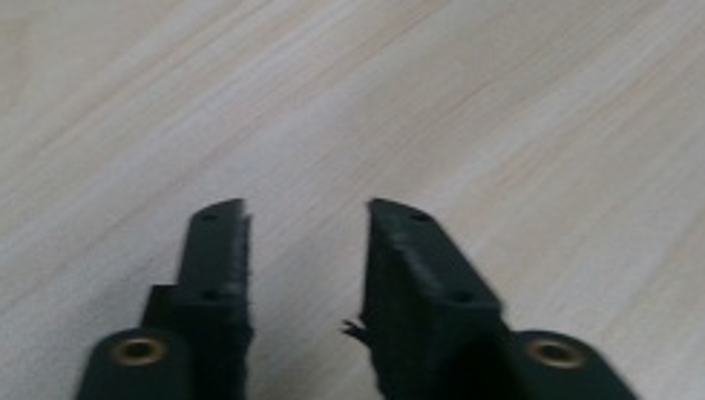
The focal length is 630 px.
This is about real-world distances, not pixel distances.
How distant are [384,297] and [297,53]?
9.0 centimetres

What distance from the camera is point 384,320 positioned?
0.303ft

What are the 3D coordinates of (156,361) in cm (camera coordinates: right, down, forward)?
(-2.1, 1.8, 6.5)

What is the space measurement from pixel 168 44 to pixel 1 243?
65 millimetres

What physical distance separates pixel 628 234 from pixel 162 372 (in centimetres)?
12.5

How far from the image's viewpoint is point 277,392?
121 millimetres

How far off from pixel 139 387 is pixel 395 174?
0.323 feet

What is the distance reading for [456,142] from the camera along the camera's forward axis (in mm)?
160

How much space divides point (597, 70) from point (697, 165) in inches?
1.37

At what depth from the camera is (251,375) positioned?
0.120 metres

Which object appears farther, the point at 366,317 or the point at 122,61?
the point at 122,61

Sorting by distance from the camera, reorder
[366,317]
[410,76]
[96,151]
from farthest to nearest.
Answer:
[410,76]
[96,151]
[366,317]

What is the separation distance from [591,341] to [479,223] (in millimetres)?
34

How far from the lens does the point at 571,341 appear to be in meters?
0.075

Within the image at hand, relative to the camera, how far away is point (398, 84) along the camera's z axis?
0.541 feet

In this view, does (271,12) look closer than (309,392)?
No

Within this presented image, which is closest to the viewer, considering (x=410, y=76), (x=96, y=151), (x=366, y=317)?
(x=366, y=317)

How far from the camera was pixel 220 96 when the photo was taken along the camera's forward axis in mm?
152

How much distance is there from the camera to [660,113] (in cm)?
17.8

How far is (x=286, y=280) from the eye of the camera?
0.434 ft

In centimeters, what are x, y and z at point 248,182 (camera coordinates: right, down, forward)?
(-2.4, -0.4, 14.1)

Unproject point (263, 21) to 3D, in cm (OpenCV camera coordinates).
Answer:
(-2.4, -4.8, 16.6)

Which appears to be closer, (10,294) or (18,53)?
(10,294)
